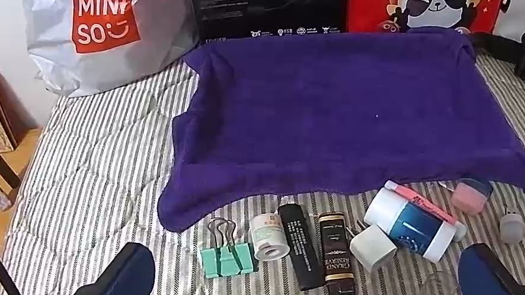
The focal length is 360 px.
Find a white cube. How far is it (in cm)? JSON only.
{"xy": [373, 247], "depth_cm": 27.8}
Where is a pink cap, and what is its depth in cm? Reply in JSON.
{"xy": [470, 194], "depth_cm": 31.6}
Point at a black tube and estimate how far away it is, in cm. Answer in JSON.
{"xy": [300, 247], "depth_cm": 29.4}
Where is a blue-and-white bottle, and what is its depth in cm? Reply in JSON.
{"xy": [411, 225], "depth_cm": 28.2}
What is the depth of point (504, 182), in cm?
34.0
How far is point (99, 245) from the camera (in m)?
0.301
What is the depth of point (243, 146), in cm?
37.3
